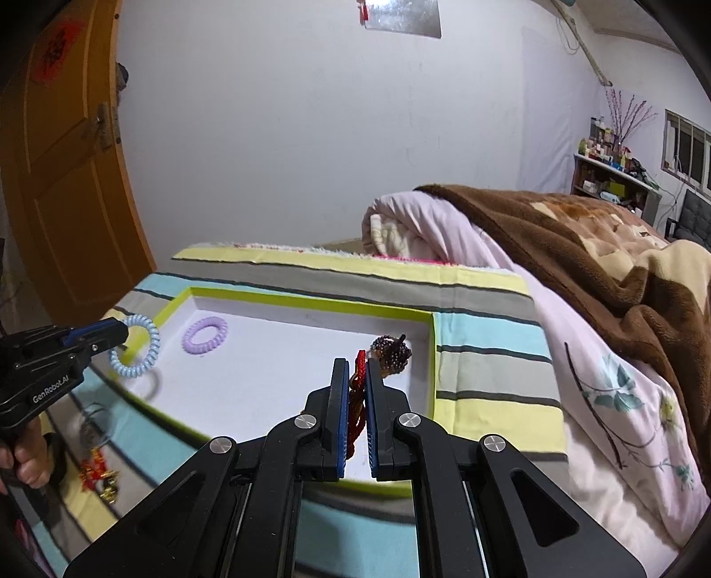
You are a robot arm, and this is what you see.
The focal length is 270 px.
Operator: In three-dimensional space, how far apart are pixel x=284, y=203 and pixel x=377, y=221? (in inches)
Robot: 28.0
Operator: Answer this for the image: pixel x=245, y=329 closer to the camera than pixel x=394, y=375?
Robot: No
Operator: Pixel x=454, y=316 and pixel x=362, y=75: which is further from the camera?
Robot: pixel x=362, y=75
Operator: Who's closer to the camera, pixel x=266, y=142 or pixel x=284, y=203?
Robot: pixel x=266, y=142
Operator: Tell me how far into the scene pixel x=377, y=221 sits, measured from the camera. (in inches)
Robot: 25.0
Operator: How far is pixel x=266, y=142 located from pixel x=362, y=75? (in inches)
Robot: 20.4
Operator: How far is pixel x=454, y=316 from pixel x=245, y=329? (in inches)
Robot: 8.5
